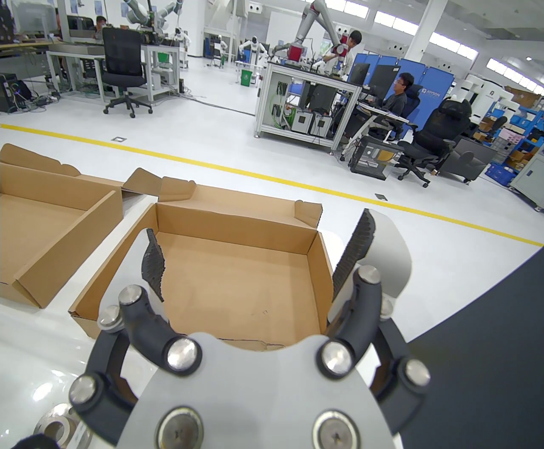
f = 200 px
The camera sees the spot at pixel [318, 75] at a depth of 2.4 m.
The estimated depth of the spot at pixel [415, 100] from the camera is 2.8 m.
The scene depth at the spot at pixel [270, 35] is 5.6 m.
